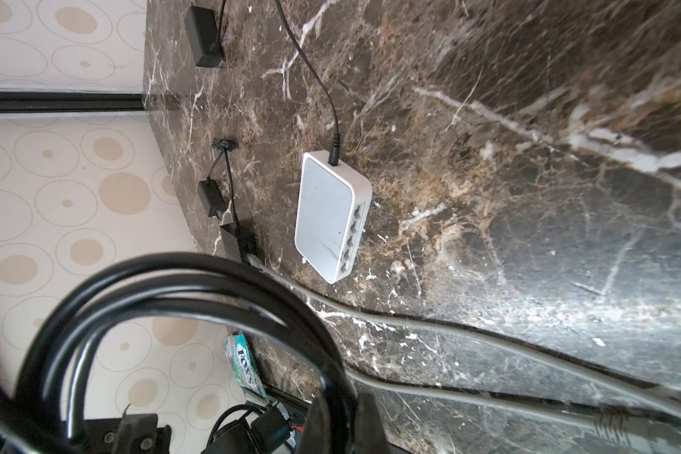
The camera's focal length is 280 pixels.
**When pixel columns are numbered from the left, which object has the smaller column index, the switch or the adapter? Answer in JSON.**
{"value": "the adapter"}

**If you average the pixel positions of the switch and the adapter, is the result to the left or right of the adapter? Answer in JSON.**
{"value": "right"}

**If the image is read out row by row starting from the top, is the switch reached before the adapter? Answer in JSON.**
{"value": "no"}

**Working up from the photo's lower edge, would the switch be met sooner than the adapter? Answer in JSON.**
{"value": "yes"}

